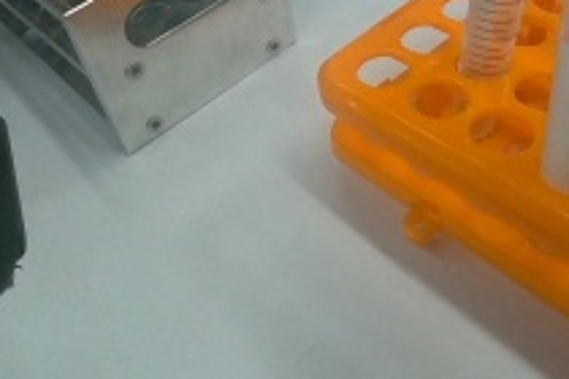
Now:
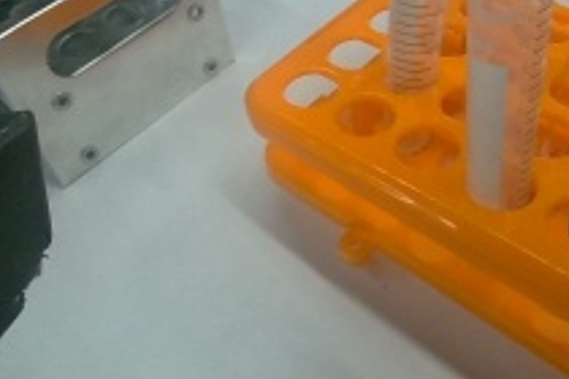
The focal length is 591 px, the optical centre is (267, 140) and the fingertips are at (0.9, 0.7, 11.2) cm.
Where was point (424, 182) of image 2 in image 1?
[496, 165]
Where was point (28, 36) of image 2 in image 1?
[109, 5]
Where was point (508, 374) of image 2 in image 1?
[566, 356]
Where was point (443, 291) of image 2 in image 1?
[505, 271]
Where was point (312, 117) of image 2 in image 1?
[384, 96]
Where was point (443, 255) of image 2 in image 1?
[508, 237]
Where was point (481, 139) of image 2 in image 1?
[562, 125]
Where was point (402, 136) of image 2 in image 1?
[474, 120]
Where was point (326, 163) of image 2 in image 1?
[395, 142]
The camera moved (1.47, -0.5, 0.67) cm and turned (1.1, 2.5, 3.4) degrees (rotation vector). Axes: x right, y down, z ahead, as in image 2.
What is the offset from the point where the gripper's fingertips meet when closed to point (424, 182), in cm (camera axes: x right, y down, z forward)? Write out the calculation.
Same point in image 1: (496, 165)
Lens distortion: small
Without the rotation = (496, 165) rotated by (-1.1, -2.5, -3.4) degrees = (468, 163)
Disparity in x = 468 - 424 = 44 px
Pixels from centre = 468 - 267 = 201 px
Depth = (focal length * move right - pixels from centre * move ahead) / disparity = (591 * 1.47 - 201 * 0.67) / 44 = (868.77 - 134.67) / 44 = 734.1 / 44 = 16.7 cm
Right of the camera = (x - centre x) * depth / focal length = (424 - 267) * 16.7 / 591 = 4.4 cm
Down from the camera = (y - centre y) * depth / focal length = (182 - 140) * 16.7 / 591 = 1.2 cm
From the fingertips = (right, down, depth) - fingertips = (4.4, 1.2, 16.7) - (0.9, 0.7, 11.2) = (3.5, 0.5, 5.5) cm
If I closed now, would that point be between the fingertips? no
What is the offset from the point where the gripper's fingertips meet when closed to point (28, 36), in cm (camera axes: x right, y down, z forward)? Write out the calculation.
Same point in image 1: (109, 5)
Lens distortion: small
Without the rotation = (109, 5) rotated by (-1.1, -2.5, -3.4) degrees = (74, 26)
Disparity in x = 74 - 28 = 46 px
Pixels from centre = 74 - 267 = -193 px
Depth = (focal length * move right - pixels from centre * move ahead) / disparity = (591 * 1.47 - (-193) * 0.67) / 46 = (868.77 - (-129.31)) / 46 = 998.08 / 46 = 21.7 cm
Right of the camera = (x - centre x) * depth / focal length = (28 - 267) * 21.7 / 591 = -8.8 cm
Down from the camera = (y - centre y) * depth / focal length = (36 - 140) * 21.7 / 591 = -3.8 cm
From the fingertips = (right, down, depth) - fingertips = (-8.8, -3.8, 21.7) - (0.9, 0.7, 11.2) = (-9.7, -4.5, 10.5) cm
If I closed now, would that point be between the fingertips? no
